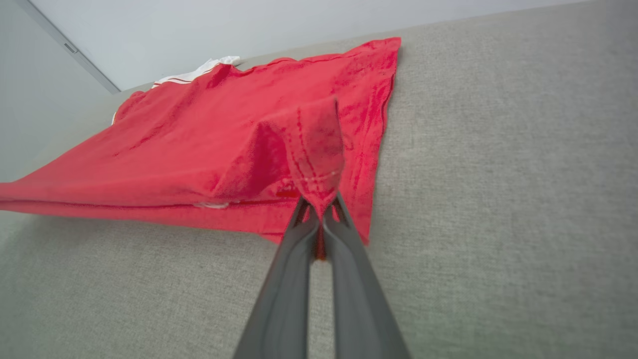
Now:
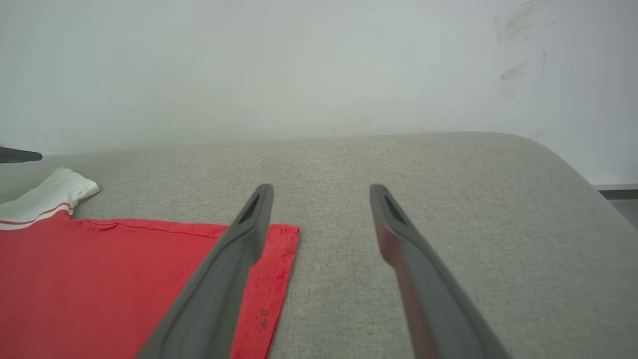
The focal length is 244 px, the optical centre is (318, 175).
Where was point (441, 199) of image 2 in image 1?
[576, 57]
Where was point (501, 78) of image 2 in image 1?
out of view
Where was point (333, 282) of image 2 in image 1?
[441, 132]
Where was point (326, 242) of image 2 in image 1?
[429, 101]
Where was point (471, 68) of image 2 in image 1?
out of view
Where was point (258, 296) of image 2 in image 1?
[358, 144]
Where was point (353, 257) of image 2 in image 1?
[463, 111]
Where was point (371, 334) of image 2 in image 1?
[490, 172]
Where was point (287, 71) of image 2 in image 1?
out of view
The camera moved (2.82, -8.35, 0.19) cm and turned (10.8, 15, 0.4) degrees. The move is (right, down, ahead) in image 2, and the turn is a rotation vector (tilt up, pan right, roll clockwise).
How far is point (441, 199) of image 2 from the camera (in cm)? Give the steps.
In image 1: (576, 57)
Lens distortion: too large to triangulate
Depth by eye ≈ 25.6 cm
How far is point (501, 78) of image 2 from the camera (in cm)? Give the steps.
In image 1: out of view, so can't triangulate
Depth by eye ≈ 46.6 cm
